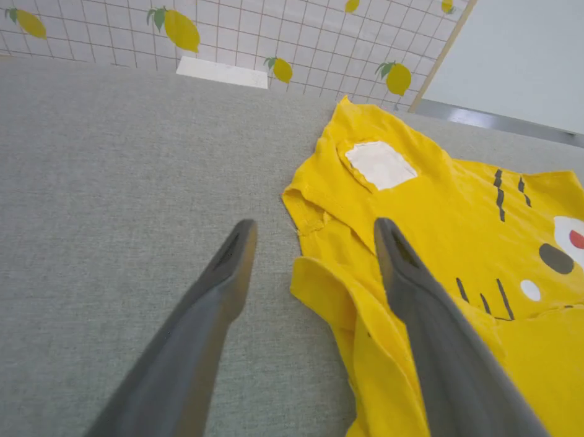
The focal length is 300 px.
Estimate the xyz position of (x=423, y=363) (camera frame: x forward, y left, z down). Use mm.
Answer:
(67, -30, 32)

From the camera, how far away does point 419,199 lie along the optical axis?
25.2 cm

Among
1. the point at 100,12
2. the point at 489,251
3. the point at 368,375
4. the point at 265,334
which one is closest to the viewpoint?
the point at 368,375

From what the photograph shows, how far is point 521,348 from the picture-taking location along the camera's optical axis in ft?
0.611

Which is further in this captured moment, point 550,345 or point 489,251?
point 489,251

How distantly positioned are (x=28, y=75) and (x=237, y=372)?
325 millimetres

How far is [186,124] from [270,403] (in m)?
0.221

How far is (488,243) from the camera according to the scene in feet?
0.785

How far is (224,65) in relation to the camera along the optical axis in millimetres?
772

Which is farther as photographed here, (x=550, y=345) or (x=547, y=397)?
(x=550, y=345)

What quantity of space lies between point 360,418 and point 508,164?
34.8 cm

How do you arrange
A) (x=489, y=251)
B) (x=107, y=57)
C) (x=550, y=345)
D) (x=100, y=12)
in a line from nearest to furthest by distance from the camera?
(x=550, y=345), (x=489, y=251), (x=100, y=12), (x=107, y=57)

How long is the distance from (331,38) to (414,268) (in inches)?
31.95

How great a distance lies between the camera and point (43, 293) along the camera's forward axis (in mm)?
158

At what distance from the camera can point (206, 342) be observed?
67 millimetres

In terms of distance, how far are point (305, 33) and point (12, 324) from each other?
0.790 meters

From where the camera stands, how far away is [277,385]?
154mm

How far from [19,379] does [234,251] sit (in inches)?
5.16

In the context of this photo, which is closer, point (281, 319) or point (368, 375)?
point (368, 375)

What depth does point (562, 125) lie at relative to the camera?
4.072 feet

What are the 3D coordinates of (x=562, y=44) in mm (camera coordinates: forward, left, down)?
(951, -946, -608)

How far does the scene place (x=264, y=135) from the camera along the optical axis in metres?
0.273

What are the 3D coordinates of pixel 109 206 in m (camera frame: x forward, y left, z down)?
(0.196, 0.116, -0.008)
